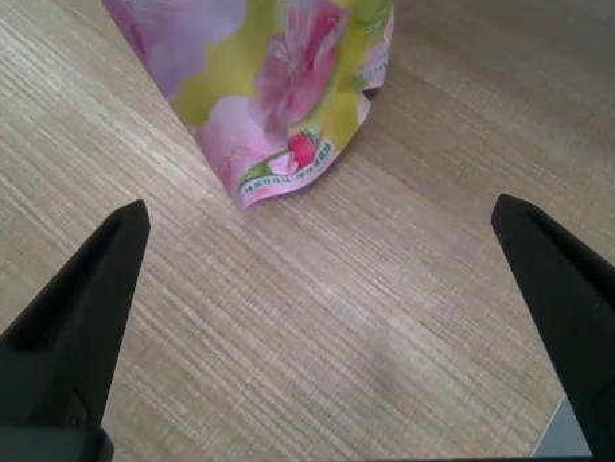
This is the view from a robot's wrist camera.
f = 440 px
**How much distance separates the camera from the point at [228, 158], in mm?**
183 millimeters

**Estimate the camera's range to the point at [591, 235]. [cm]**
22.9 centimeters

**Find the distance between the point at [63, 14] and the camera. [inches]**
10.3 inches

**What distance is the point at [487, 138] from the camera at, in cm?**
24.6 centimeters

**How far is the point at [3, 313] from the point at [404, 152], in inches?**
8.5 inches

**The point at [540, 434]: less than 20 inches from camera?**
yes

